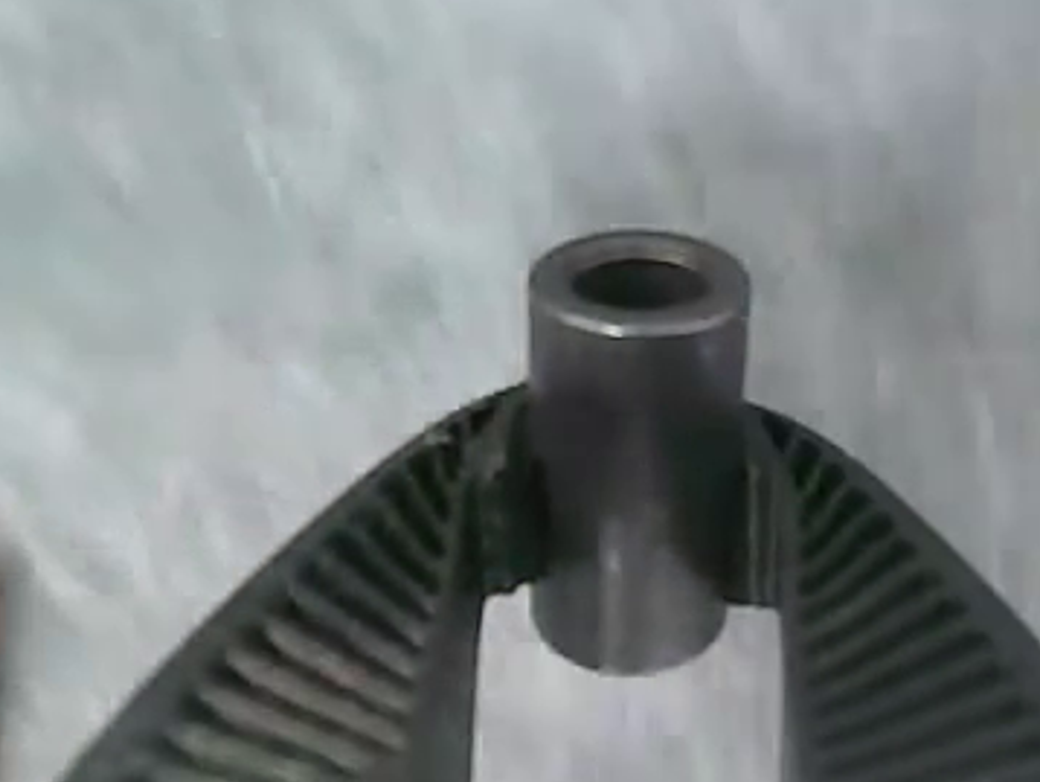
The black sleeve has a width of 1.9 cm.
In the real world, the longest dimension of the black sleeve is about 4.1 cm.
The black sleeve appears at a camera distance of 10.8 cm.
